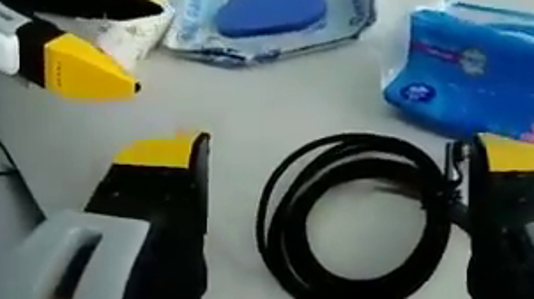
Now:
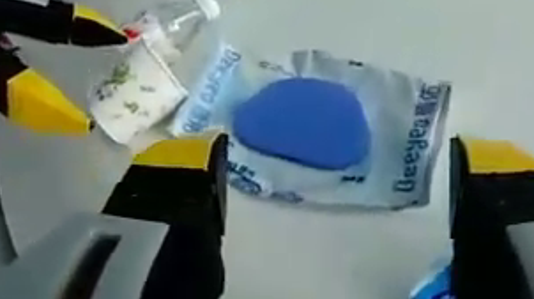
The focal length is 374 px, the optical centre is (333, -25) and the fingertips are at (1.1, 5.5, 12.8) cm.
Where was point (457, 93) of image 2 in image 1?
out of view
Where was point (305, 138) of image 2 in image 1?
[273, 15]
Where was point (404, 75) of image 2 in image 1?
out of view
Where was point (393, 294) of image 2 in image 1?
[366, 100]
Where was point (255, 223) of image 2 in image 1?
[243, 87]
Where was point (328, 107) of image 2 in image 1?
out of view
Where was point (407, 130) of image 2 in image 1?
out of view
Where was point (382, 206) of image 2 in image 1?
[342, 37]
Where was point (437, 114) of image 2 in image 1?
out of view
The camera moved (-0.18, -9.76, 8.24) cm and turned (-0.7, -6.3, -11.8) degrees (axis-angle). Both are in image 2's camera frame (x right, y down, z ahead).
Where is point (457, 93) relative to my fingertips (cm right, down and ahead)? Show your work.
Match in image 1: out of view, so can't triangulate
Depth by eye ≈ 27.3 cm
Right of the camera ≈ 9.8 cm
Down from the camera ≈ 9.3 cm
From the fingertips = (right, down, depth) - fingertips = (9.8, 9.3, 27.3) - (1.1, 5.5, 12.8) = (8.7, 3.8, 14.5) cm
Is that point where the fingertips would close? no
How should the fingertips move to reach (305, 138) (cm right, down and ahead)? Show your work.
Match in image 1: (273, 15)
Lens distortion: too large to triangulate
Depth by eye ≈ 25.5 cm
Right of the camera ≈ -2.1 cm
Down from the camera ≈ 11.9 cm
From the fingertips = (right, down, depth) - fingertips = (-2.1, 11.9, 25.5) - (1.1, 5.5, 12.8) = (-3.2, 6.4, 12.7) cm
Is that point where the fingertips would close? no
